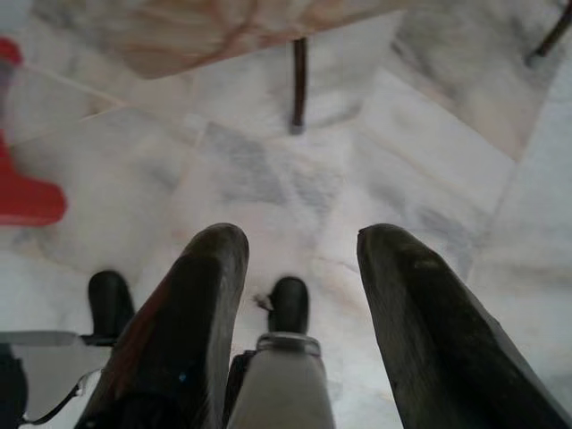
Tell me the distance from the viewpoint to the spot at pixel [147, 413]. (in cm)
approx. 5.4cm

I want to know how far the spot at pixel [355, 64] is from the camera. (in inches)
approx. 26.6in

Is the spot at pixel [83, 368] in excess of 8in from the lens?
yep

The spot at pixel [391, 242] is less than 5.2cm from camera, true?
nope

